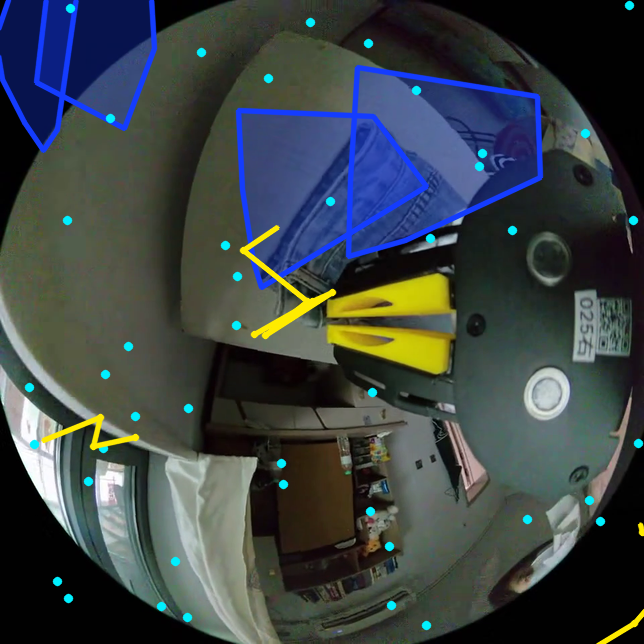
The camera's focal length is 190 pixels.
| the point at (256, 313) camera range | 272 millimetres |
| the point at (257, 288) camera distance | 240 millimetres |
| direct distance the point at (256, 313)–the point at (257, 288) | 47 millimetres |
